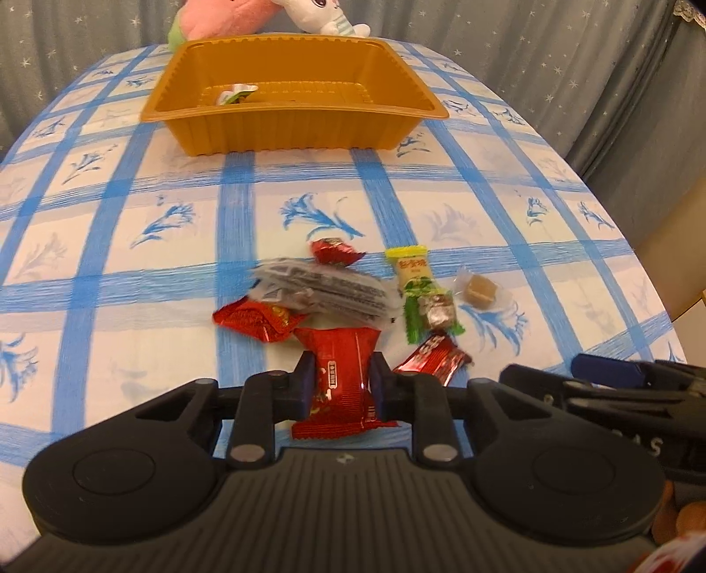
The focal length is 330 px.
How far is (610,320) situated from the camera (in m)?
0.233

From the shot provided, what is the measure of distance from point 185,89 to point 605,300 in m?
0.482

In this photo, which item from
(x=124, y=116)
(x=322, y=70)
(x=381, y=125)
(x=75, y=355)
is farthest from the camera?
(x=322, y=70)

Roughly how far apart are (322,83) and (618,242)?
0.440 m

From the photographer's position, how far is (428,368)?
0.173m

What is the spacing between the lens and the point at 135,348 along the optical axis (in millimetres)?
165

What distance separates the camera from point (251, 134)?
26.3cm

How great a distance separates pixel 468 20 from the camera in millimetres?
627

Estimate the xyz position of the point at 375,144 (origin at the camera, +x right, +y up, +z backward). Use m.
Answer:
(0.030, 0.133, -0.308)

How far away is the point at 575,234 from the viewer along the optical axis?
0.970ft

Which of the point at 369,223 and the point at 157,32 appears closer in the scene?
the point at 369,223

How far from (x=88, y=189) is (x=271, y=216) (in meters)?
0.187

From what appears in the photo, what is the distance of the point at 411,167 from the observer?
30.6 centimetres

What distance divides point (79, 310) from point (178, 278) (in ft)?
0.258

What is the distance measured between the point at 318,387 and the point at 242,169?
0.687 ft

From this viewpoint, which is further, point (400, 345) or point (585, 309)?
point (585, 309)

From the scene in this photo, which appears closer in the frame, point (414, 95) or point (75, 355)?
point (75, 355)

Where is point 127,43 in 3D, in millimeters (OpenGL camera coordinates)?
(-500, 544, -482)

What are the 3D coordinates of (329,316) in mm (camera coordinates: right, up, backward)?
(-8, -21, -183)

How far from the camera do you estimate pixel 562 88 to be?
799mm

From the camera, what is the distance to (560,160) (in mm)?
399

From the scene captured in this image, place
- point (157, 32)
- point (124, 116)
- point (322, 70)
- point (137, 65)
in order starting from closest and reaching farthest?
point (124, 116), point (322, 70), point (137, 65), point (157, 32)

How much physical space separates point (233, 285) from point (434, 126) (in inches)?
12.47
